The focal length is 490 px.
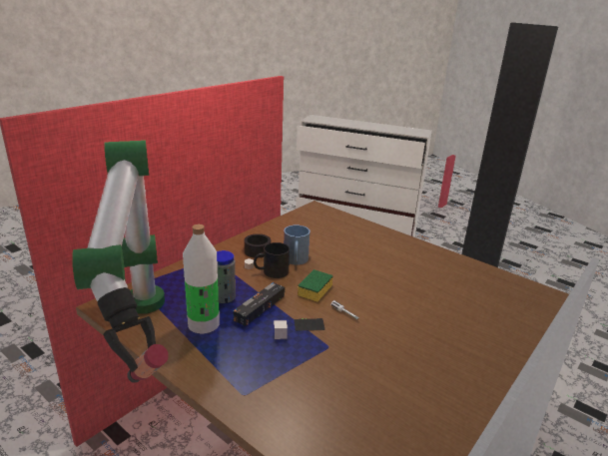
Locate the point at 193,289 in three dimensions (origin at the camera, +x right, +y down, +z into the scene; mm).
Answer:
(-295, 165, 1317)

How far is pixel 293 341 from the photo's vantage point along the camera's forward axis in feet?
4.478

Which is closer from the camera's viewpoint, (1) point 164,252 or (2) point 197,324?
(2) point 197,324

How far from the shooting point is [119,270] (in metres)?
1.015

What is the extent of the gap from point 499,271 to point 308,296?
2.337 feet

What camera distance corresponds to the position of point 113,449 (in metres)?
1.913

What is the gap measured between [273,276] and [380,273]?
373mm

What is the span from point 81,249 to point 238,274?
69.2cm

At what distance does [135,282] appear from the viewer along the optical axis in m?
1.425

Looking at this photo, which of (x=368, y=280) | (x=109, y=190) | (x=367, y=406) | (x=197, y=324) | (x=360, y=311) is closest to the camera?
(x=109, y=190)

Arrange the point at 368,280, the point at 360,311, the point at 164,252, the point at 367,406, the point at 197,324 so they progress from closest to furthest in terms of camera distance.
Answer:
1. the point at 367,406
2. the point at 197,324
3. the point at 360,311
4. the point at 368,280
5. the point at 164,252

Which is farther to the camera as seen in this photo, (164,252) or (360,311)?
(164,252)

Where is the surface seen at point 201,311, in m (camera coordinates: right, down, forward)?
(-0.280, 0.228, 1.346)

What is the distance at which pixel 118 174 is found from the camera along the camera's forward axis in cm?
111.8

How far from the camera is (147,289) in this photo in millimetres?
1440

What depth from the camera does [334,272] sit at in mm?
1697

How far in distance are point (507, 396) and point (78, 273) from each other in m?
0.905

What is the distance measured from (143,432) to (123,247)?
1000 millimetres

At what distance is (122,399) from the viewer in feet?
6.631

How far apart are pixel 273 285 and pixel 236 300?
122mm

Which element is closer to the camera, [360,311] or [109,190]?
[109,190]

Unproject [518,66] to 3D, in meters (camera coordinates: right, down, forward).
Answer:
(1.130, -0.851, 2.583)

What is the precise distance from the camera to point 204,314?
1.352 meters
